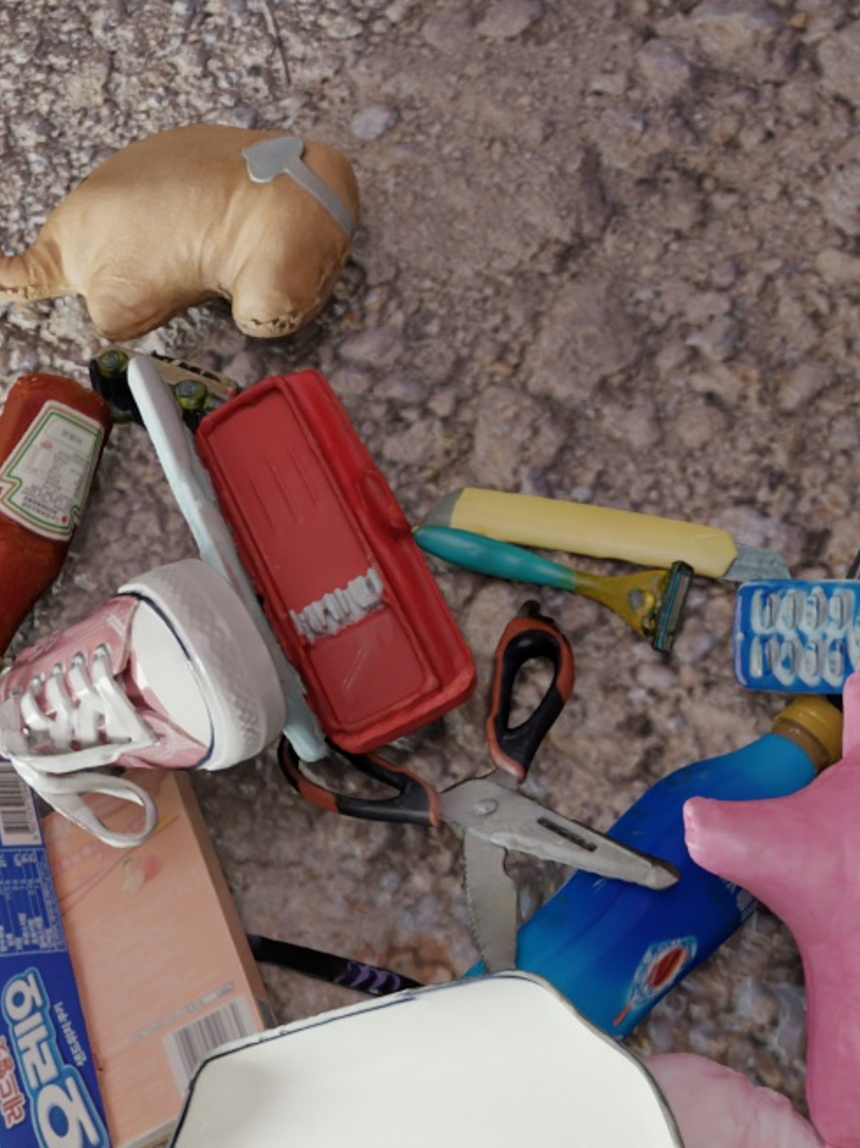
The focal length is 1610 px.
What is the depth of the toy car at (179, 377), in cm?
86.0
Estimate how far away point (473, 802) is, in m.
0.690
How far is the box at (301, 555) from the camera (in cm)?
73.5
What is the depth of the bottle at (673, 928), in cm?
65.8
